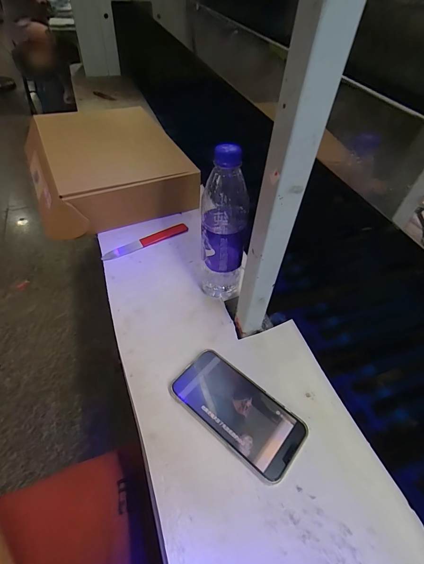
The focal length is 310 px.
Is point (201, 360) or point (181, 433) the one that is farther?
point (201, 360)

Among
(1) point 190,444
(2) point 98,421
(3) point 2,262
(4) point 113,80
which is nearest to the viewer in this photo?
(1) point 190,444

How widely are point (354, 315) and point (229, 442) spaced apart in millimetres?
364

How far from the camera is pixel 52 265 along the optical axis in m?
1.52

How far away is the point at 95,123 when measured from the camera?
0.78m

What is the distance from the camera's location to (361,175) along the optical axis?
43.5 centimetres

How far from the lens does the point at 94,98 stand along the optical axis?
1104 millimetres

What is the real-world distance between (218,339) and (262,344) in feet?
0.21

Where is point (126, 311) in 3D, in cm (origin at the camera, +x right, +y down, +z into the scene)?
(-13.1, 4.6, 47.2)

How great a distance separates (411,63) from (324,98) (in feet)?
0.98

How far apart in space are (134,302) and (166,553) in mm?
306

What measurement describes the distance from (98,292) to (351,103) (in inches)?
45.51

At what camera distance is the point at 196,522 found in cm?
31.0

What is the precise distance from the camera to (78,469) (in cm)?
46.9

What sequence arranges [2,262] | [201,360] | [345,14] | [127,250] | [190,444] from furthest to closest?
[2,262] → [127,250] → [201,360] → [190,444] → [345,14]

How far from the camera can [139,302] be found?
0.49m

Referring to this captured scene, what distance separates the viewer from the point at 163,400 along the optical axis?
38.9 centimetres

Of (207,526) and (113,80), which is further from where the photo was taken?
(113,80)

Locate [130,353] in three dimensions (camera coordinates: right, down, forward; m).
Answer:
(-0.113, 0.099, 0.427)

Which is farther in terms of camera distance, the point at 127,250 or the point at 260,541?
the point at 127,250

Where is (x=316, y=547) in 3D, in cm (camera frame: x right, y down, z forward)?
(10.2, 25.9, 30.1)

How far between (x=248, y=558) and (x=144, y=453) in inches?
5.59

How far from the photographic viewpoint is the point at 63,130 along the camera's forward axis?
781mm
